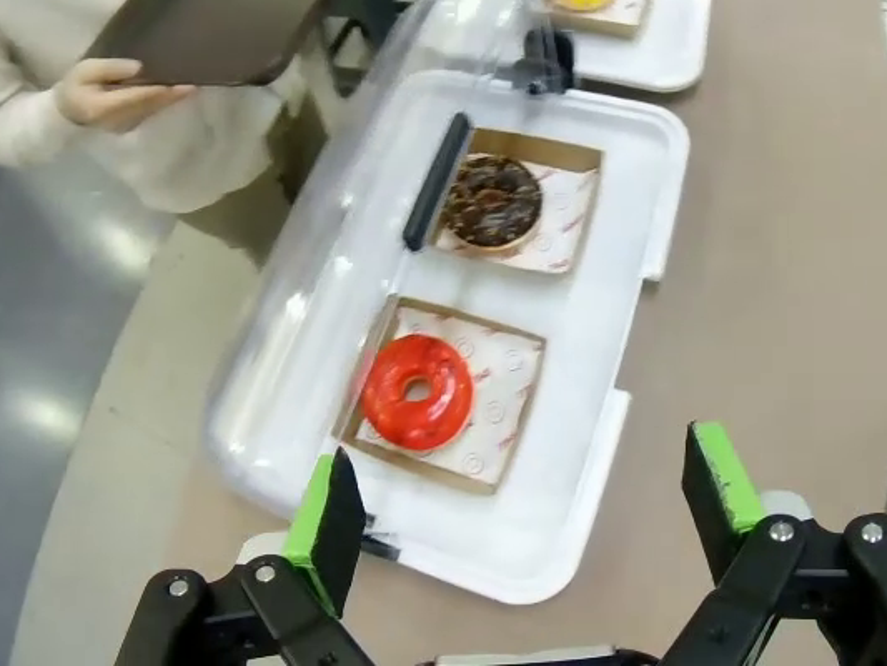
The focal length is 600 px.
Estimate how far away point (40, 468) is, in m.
1.49
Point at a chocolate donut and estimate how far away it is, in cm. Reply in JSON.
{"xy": [491, 212], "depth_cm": 51.9}
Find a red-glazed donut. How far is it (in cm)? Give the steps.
Position in the image: (418, 425)
Opposite edges: (394, 444), (444, 344)
Apparent size = √((444 - 394)² + (444 - 344)²) = 112 px
Real size ≈ 8.8 cm
Distance = focal length · real size / apparent size = 600 · 8.8 / 112 = 47.1 cm
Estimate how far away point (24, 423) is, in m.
1.57
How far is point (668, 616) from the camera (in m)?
0.39
